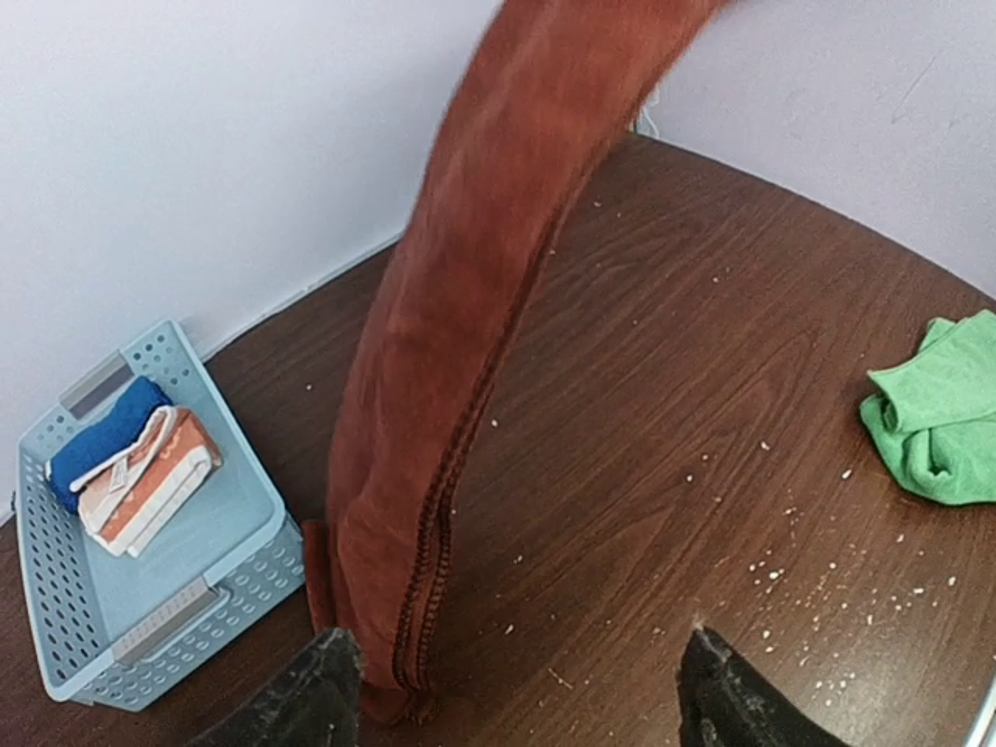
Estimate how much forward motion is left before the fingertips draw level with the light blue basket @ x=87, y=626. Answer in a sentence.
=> The approach-axis offset between the TCP and the light blue basket @ x=87, y=626 is 11.4 cm.
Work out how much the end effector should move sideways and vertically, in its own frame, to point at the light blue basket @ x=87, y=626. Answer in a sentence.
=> Aligning the claw with the light blue basket @ x=87, y=626 in the tool frame takes 32.3 cm to the left and 19.2 cm down.
